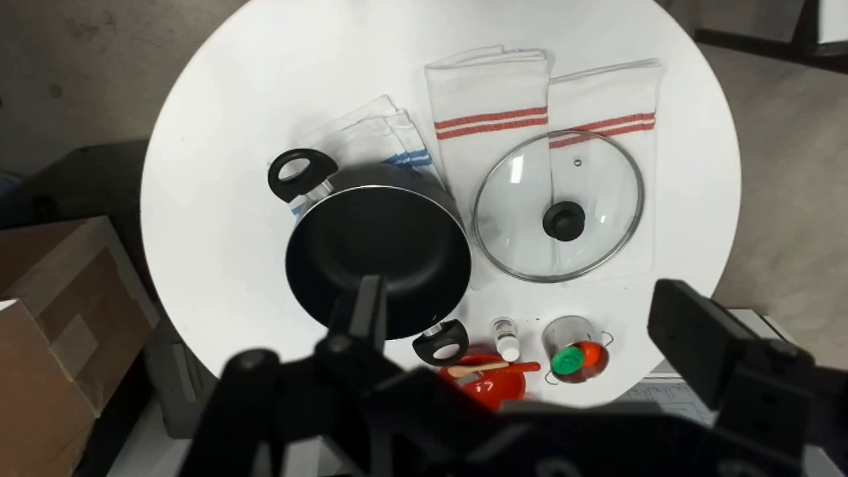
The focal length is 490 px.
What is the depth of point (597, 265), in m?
0.771
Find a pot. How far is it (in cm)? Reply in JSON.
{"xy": [378, 227], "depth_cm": 72.7}
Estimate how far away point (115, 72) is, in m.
1.276
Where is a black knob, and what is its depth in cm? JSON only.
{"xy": [564, 220], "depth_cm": 68.5}
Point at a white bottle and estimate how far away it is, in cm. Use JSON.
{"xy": [505, 330], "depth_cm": 81.5}
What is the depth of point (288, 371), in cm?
11.0
